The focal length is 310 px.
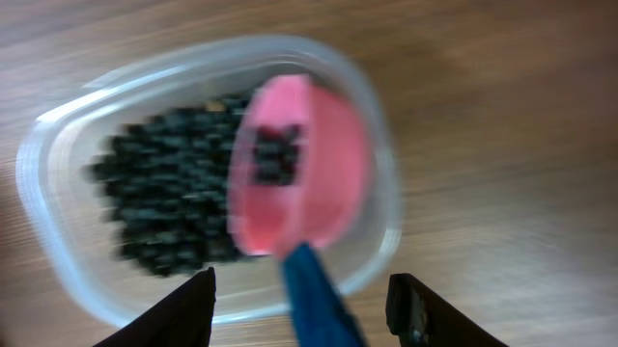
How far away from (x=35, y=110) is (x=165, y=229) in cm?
13.3

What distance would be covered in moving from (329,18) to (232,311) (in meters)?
0.21

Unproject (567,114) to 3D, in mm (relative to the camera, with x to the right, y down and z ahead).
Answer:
(158, -36, 188)

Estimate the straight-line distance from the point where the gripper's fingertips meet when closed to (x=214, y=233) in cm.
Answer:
9.5

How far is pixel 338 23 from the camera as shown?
18.5 cm

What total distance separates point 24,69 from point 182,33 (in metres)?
0.11

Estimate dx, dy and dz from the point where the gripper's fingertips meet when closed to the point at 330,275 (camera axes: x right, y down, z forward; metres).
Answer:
(0.018, 0.038, 0.127)

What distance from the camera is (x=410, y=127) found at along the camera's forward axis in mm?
195

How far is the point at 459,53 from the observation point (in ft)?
0.60

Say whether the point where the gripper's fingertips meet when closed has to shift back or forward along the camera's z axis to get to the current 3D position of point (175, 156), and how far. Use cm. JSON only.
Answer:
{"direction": "forward", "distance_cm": 7.5}

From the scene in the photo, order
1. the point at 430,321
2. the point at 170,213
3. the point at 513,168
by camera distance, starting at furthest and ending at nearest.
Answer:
the point at 513,168 > the point at 170,213 > the point at 430,321

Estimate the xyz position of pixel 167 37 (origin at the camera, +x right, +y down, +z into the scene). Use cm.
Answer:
(-8.6, -8.4, 19.3)

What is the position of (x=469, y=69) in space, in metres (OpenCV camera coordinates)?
(0.098, -0.062, 0.186)

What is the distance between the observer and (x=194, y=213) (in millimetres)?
173

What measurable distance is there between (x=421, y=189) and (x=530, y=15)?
0.12 metres

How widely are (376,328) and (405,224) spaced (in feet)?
0.27

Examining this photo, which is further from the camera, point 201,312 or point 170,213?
point 170,213

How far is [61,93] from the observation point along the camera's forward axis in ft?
0.67

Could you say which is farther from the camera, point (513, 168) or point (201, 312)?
point (513, 168)

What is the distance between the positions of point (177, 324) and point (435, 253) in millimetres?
186

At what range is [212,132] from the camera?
0.551 ft

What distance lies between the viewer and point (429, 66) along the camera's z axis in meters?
0.19

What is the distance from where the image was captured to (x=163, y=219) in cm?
17.4

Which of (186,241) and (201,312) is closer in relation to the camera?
(201,312)

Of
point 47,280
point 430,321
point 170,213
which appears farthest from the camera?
point 47,280

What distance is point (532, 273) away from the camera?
0.690 feet

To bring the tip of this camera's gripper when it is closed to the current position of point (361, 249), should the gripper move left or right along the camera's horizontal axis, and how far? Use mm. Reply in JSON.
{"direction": "right", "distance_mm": 39}
